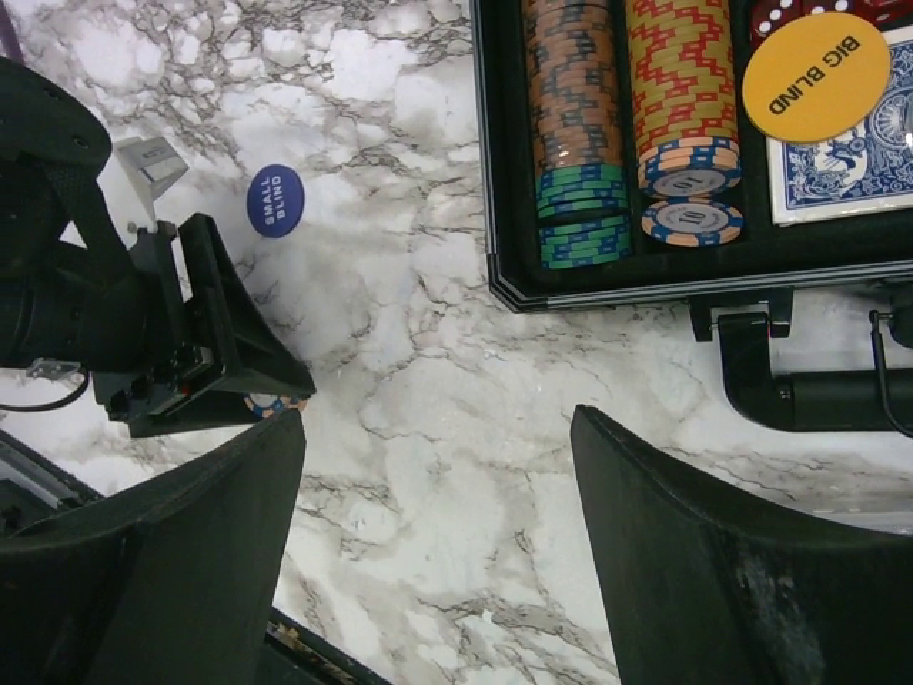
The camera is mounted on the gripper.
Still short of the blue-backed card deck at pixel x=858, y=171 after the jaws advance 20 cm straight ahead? No.
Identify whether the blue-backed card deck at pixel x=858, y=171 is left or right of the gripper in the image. Right.
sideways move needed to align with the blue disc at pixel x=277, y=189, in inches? 4.4 in to the left.
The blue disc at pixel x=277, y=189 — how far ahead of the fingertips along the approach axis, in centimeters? 23.1 cm.
